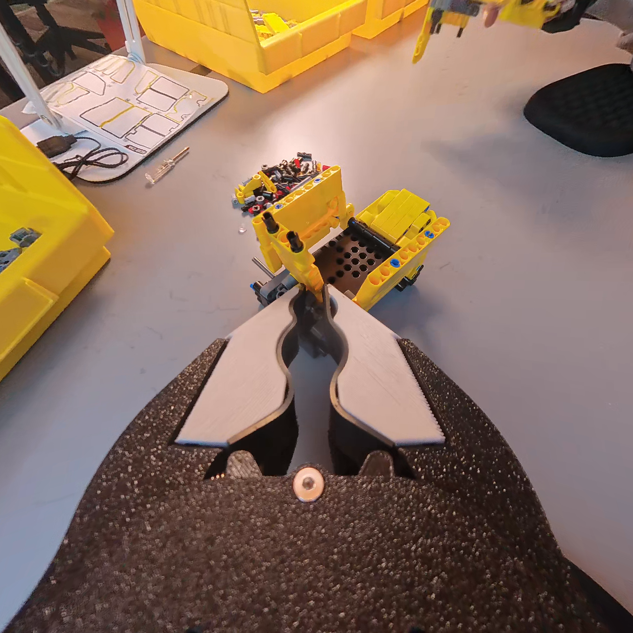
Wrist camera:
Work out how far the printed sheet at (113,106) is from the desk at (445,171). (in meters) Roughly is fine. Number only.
0.38
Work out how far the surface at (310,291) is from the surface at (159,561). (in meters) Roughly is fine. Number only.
0.12
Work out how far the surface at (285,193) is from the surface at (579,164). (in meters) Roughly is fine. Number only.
0.31
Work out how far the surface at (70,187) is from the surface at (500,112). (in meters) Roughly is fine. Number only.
0.45
